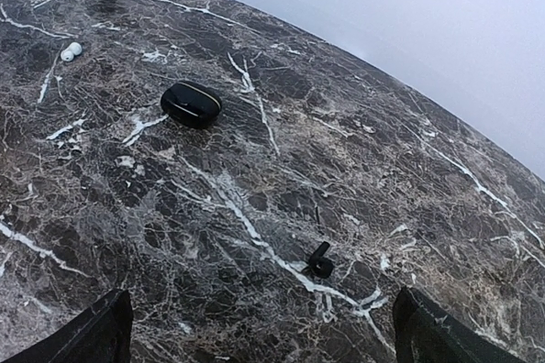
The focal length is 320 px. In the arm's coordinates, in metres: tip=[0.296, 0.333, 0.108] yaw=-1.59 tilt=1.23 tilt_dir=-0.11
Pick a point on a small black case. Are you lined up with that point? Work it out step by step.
Small black case: at (190, 103)
Spot straight below the gripper: (222, 350)
Error right in the image ≈ -0.046 m
Error up in the image ≈ 0.190 m
Image right, in the arm's axes = (cos(yaw), sin(yaw)) = (cos(-1.59), sin(-1.59)) = (-0.019, -1.000)
Image up, in the arm's axes = (-sin(yaw), cos(yaw)) = (1.000, -0.019)
Move = error right × image right + error up × image up = -0.046 × (-0.019, -1.000) + 0.190 × (1.000, -0.019) = (0.191, 0.042) m
Goal = tip + move = (0.296, 0.333) + (0.191, 0.042) = (0.487, 0.375) m
Length of the move = √(0.191² + 0.042²) = 0.196 m
Lined up (within 0.02 m)? 0.196 ≥ 0.02, so no
